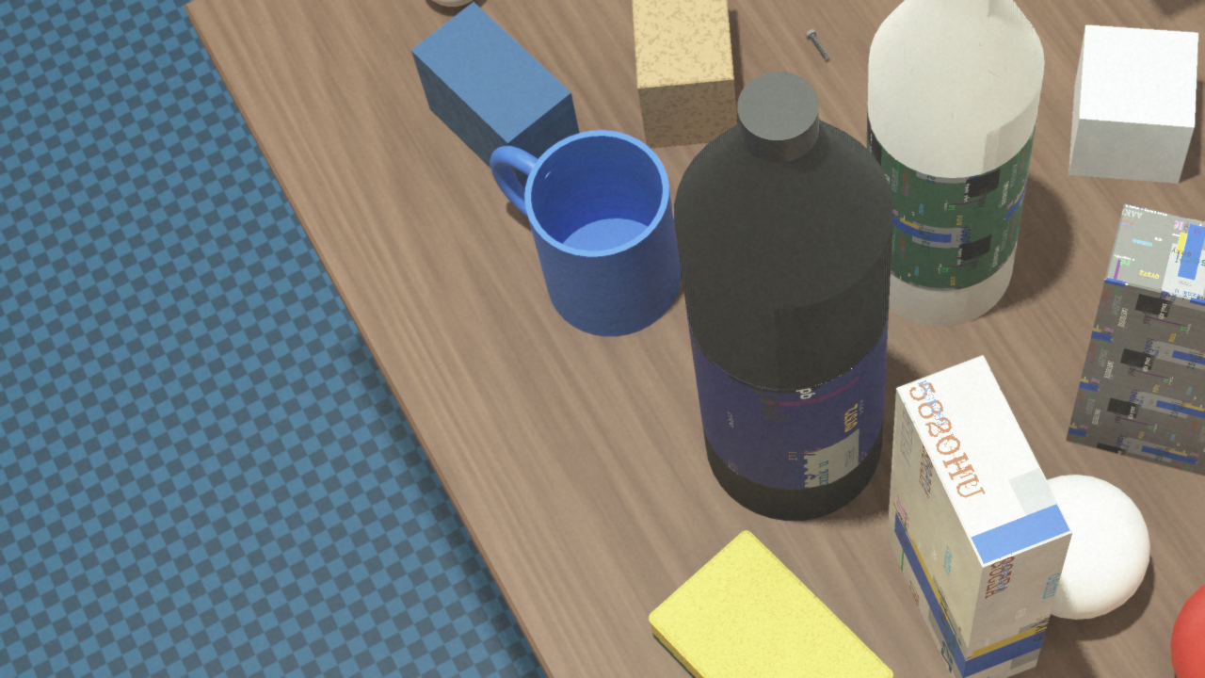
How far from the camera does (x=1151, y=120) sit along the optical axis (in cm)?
106.2

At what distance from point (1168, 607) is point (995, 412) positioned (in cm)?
20.2

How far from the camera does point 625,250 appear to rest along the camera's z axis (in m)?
1.023

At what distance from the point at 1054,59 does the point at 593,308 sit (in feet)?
0.955

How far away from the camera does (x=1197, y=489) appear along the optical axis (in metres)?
1.034

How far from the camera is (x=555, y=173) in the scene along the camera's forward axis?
1.067 metres

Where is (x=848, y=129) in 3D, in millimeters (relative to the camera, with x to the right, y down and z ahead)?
(131, -112, 1142)

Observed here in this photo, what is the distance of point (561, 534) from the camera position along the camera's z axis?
1.056 meters

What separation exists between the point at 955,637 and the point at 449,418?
287mm

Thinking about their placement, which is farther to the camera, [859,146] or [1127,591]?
[1127,591]

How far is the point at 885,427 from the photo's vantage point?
3.492 feet

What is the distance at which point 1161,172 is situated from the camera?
3.612 ft

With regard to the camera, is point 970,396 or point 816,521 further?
point 816,521

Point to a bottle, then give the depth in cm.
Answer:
(787, 302), 83.8 cm

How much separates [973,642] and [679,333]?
247 millimetres

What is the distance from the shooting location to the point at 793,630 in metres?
0.996

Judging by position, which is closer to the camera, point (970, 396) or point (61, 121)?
point (970, 396)

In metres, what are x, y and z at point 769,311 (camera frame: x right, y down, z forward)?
(0.066, -0.011, 0.844)
